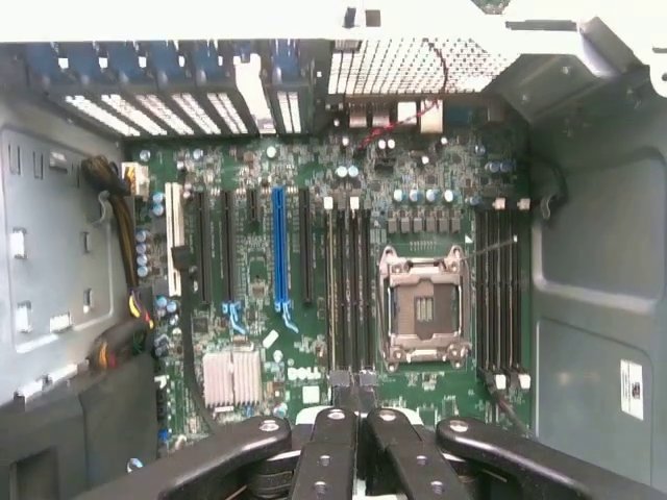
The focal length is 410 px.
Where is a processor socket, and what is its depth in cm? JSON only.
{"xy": [422, 294], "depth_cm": 33.4}
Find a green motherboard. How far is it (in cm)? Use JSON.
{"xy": [297, 218], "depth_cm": 33.0}
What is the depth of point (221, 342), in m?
0.331
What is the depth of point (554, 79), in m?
0.231
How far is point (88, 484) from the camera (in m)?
0.217
